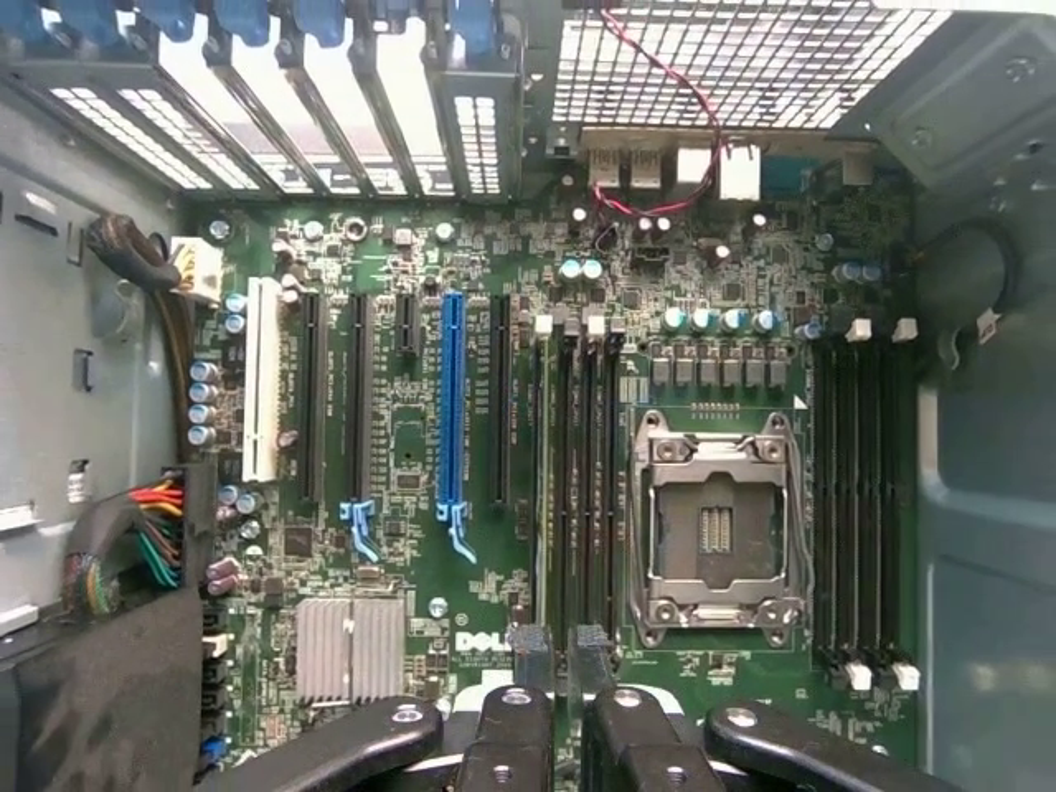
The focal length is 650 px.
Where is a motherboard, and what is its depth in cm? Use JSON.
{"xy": [548, 411], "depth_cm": 28.6}
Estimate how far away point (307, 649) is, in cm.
27.2
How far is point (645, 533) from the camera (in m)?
0.285
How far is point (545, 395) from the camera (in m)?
0.260
